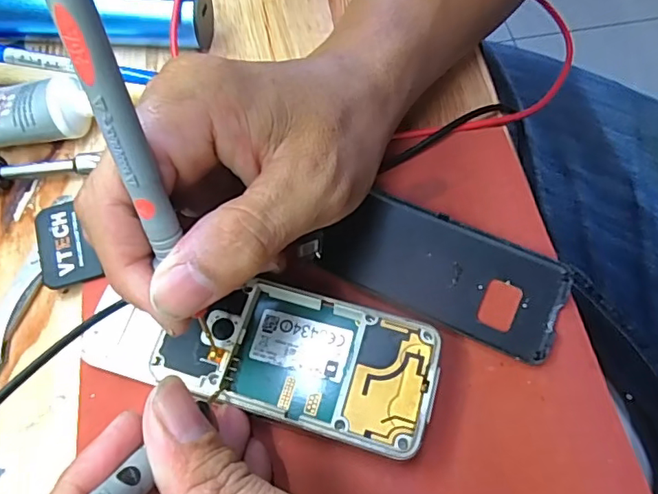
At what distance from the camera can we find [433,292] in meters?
0.21

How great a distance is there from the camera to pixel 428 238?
22.5 centimetres

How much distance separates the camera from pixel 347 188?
0.548 feet

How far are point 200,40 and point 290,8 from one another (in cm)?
5.8

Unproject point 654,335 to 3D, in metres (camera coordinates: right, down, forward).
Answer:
(0.244, 0.067, 0.415)

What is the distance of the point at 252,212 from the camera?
0.15 m

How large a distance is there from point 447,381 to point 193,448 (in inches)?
4.07

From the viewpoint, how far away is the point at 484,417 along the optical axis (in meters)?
0.19

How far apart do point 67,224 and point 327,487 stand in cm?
15.3

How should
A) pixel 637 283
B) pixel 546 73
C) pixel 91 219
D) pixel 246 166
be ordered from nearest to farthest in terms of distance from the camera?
1. pixel 91 219
2. pixel 246 166
3. pixel 637 283
4. pixel 546 73

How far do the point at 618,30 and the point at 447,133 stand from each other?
53.61 inches

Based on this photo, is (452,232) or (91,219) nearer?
(91,219)

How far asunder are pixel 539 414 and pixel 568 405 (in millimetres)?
11

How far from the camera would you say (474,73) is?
0.911ft

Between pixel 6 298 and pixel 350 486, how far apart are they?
0.536ft

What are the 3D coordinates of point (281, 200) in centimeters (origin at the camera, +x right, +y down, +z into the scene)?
(-1.4, -1.3, 15.3)

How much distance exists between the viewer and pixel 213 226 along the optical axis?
147 mm

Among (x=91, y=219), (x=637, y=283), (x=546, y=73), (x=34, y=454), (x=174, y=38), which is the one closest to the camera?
(x=91, y=219)

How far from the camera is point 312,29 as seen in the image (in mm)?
296

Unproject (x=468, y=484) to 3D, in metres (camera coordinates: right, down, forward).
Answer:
(0.047, 0.081, 0.181)

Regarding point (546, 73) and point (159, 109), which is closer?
point (159, 109)

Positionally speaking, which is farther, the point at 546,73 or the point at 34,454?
the point at 546,73

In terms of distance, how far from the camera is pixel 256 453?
17.6 cm
